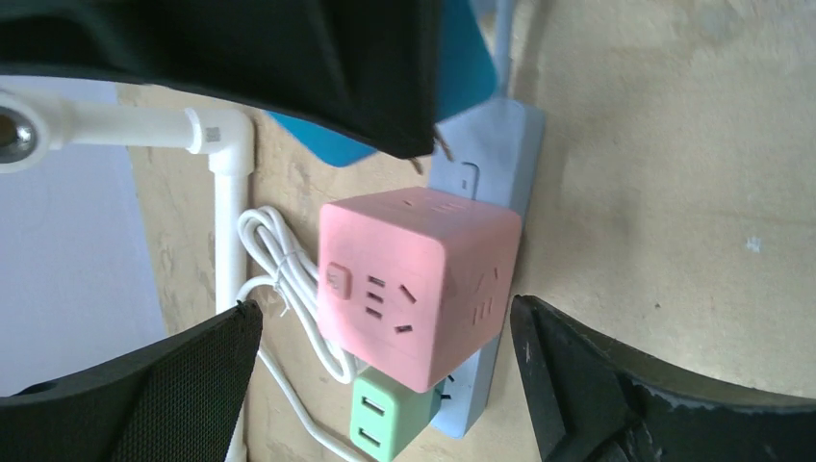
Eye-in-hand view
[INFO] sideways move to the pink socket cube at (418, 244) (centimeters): right by 1
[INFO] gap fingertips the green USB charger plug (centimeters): 6
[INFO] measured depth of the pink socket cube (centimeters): 13
